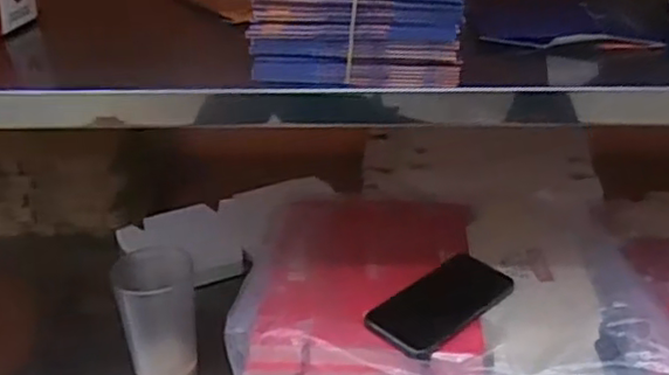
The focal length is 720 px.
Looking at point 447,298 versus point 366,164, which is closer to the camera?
point 447,298

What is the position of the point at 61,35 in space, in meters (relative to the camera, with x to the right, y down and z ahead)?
(-0.342, -0.191, 0.901)

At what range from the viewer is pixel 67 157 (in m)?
1.074

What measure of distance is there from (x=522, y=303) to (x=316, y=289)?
0.223 metres

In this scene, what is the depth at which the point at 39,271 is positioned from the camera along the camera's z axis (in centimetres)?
123.5

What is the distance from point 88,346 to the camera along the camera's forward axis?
1.287 metres

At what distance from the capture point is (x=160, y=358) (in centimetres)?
74.8

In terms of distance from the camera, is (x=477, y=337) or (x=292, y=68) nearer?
(x=292, y=68)

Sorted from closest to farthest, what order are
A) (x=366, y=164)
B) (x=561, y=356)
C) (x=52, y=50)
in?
(x=561, y=356)
(x=52, y=50)
(x=366, y=164)

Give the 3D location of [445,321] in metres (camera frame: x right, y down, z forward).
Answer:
(0.114, 0.139, 0.740)

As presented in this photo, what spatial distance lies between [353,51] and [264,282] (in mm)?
346

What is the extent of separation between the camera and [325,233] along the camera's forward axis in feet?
3.038

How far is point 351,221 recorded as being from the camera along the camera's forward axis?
96.0 cm

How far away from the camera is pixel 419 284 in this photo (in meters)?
0.785

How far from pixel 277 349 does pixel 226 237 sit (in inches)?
12.73

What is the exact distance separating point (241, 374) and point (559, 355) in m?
0.353

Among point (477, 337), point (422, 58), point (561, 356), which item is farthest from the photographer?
point (561, 356)

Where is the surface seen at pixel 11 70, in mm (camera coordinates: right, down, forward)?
(-327, -118, 728)

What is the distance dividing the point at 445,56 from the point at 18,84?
45.0 centimetres

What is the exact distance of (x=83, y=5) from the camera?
0.896m

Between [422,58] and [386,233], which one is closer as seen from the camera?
[422,58]

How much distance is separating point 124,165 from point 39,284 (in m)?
0.313

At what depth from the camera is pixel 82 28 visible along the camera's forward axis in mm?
907
